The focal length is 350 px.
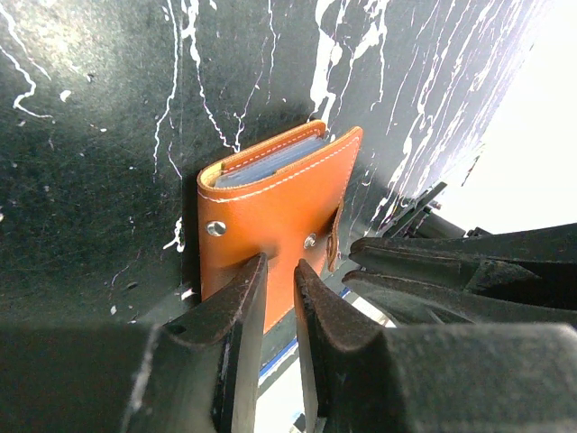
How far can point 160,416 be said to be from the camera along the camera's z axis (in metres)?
0.040

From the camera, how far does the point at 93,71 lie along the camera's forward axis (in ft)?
0.239

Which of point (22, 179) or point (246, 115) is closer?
point (22, 179)

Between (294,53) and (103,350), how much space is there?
11.1 cm

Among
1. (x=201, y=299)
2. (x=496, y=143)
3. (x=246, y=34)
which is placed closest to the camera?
(x=246, y=34)

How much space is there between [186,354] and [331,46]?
124 mm

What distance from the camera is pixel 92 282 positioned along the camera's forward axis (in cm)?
10.3

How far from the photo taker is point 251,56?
10.4 centimetres

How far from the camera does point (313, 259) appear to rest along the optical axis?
185 millimetres

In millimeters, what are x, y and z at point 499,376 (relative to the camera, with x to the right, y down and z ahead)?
(19, 14, 31)

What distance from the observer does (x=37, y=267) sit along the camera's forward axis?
86 mm

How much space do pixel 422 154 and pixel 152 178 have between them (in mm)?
291

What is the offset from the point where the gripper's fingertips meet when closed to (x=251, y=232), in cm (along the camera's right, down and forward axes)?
(-0.9, -1.4, -2.4)

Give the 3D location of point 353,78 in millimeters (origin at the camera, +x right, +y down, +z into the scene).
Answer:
(32, -63, 157)

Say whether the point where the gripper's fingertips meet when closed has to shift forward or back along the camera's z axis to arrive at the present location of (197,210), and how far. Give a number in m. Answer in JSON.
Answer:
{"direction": "back", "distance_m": 0.030}

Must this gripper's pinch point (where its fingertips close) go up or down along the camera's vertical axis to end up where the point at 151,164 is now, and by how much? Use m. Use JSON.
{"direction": "up", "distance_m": 0.034}

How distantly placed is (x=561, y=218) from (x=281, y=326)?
588mm

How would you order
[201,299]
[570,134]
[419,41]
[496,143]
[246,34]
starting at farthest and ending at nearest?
[496,143] > [570,134] > [419,41] > [201,299] > [246,34]

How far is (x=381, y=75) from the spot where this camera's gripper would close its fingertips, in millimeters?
109

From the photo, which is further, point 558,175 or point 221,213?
point 558,175

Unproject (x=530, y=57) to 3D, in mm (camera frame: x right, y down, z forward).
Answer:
(376, -245, 528)

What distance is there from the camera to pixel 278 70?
11.6 centimetres

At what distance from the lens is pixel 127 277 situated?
0.113m

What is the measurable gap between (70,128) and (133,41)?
23 millimetres

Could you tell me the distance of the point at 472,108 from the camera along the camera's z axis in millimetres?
399

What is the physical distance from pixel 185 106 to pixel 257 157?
0.037 metres
